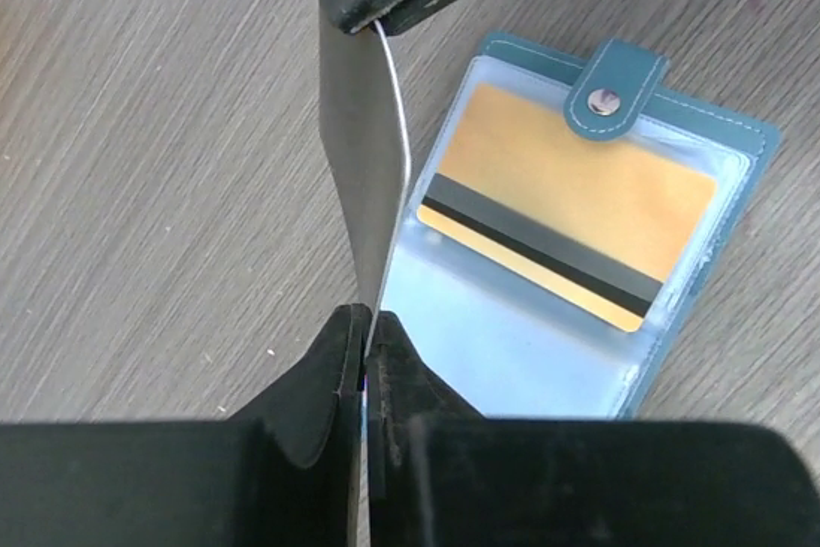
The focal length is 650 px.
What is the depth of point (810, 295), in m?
0.196
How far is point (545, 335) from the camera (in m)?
0.215
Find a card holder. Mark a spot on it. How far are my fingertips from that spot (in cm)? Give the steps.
Where the fingertips would meet: at (359, 326), depth ≈ 14.9 cm
Card holder: at (586, 184), depth ≈ 21.2 cm
Forward = object depth - fingertip depth = 21.2 - 14.9 = 6.3 cm
Right of the fingertips ≈ 7.3 cm
Down from the fingertips ≈ -3.9 cm
Total distance = √(forward² + right² + down²) = √(6.3² + 7.3² + (-3.9)²) = 10.4 cm
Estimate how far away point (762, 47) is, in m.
0.207
